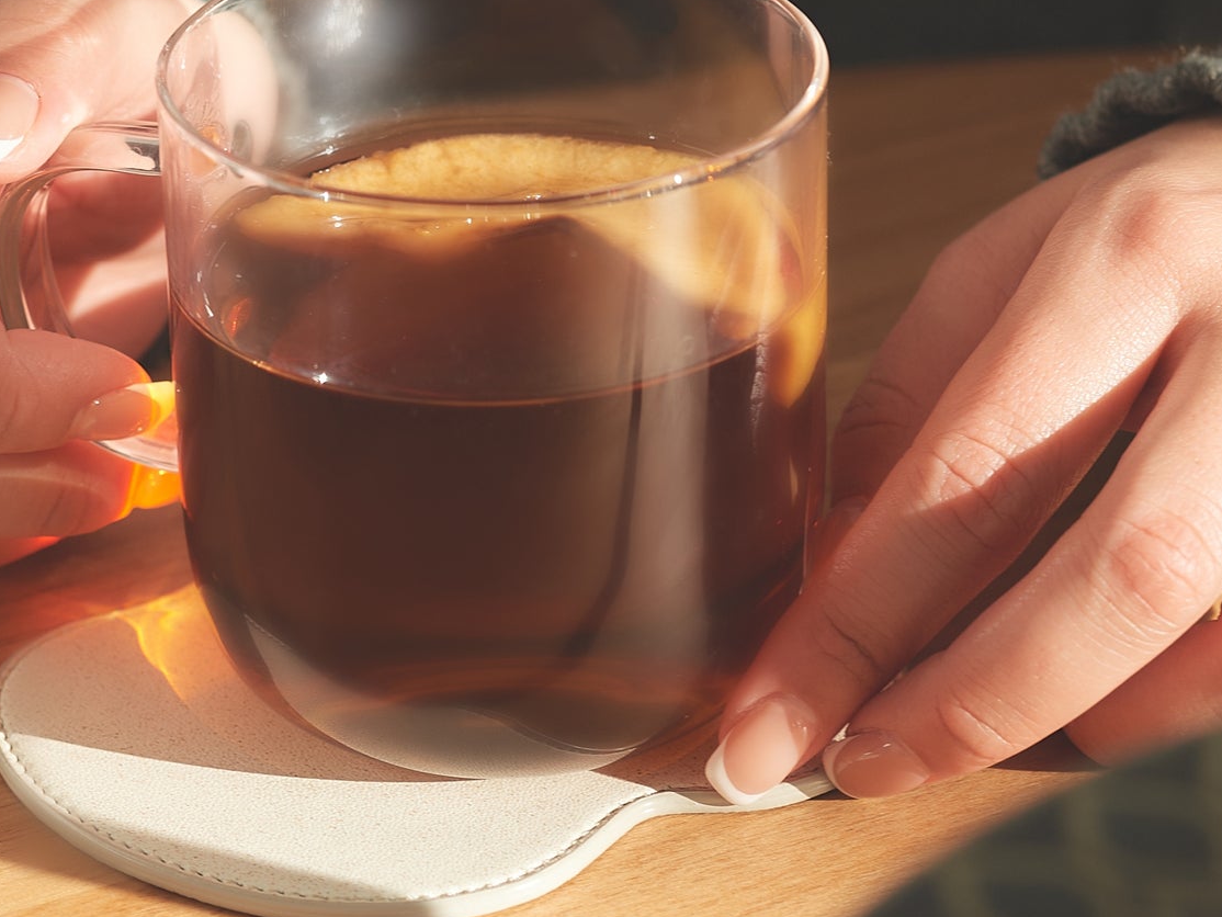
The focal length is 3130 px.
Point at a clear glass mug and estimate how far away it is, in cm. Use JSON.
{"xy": [487, 336], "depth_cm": 38.9}
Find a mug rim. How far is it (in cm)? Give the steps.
Location: (535, 195)
Opposite edges: (159, 81), (829, 81)
Apparent size = 829 - 159 = 670 px
True size ≈ 8.4 cm
Distance from the camera = focal length × true size / apparent size = 3130 × 8.4 / 670 = 39.2 cm
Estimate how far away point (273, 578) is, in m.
0.405
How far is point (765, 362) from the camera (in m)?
0.402
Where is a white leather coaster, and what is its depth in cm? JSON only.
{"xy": [285, 785], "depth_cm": 42.3}
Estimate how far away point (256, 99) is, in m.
0.437
